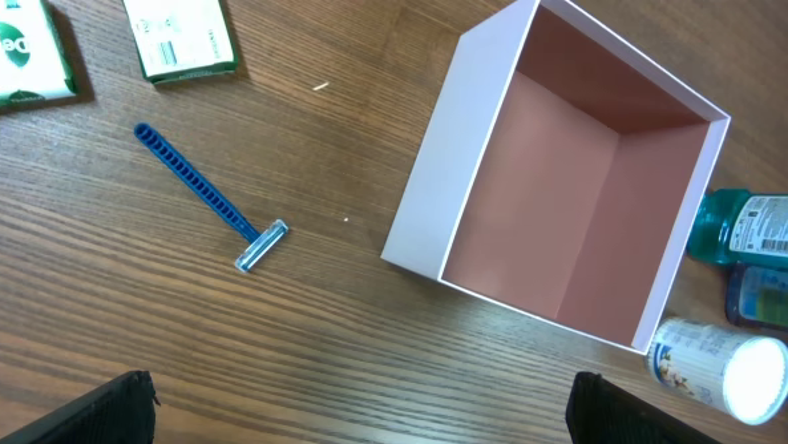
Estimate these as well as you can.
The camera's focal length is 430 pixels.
Sorting detections by x ascending, would the blue razor @ (261, 241) come before or after an object sitting exactly at the image centre?
A: after
B: before
B
Moving sideways, through which edge could the blue razor @ (261, 241) leave the frame after the shorter trip: right or left?
A: right
B: left
B
